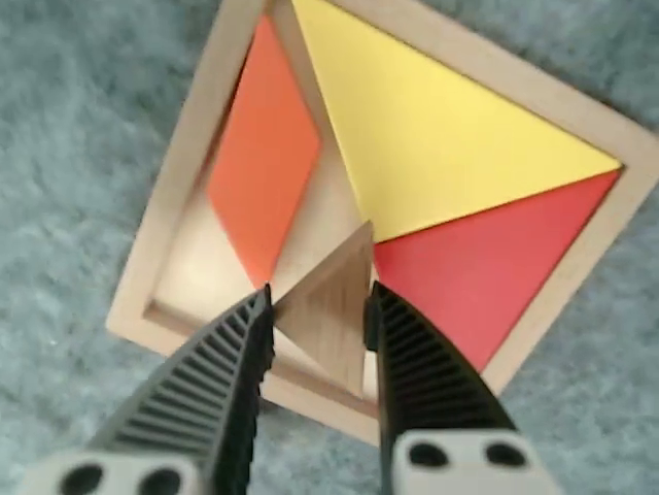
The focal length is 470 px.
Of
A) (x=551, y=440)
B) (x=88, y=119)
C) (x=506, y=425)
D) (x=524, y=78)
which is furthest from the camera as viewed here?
(x=551, y=440)

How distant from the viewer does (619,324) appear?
13.2 cm

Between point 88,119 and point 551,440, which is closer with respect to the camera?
point 88,119

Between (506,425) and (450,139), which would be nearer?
(506,425)

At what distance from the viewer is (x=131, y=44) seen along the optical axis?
0.12 metres

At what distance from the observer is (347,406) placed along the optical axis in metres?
0.14

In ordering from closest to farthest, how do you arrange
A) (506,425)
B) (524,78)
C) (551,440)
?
1. (506,425)
2. (524,78)
3. (551,440)

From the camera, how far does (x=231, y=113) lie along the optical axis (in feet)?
0.39

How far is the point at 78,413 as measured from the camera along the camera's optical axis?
0.16 metres

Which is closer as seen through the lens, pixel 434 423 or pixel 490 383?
pixel 434 423

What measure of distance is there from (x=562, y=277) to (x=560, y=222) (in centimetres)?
1.6

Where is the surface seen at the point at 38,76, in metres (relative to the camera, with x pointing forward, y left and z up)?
(0.123, 0.073, 0.043)

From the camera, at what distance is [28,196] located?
13.5 centimetres

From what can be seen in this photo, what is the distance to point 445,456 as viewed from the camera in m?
0.07

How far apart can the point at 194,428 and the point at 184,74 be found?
0.09 metres

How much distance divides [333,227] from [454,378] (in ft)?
0.18

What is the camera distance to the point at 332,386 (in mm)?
148

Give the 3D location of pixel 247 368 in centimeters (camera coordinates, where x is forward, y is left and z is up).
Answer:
(9.6, 1.5, -2.6)

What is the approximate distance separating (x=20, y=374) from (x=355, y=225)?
12.2cm

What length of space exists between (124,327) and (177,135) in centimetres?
6.2

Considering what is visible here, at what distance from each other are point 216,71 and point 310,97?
2.4cm

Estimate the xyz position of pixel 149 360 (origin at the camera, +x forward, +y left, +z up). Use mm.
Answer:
(150, 54, -38)

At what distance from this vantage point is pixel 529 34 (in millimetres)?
101
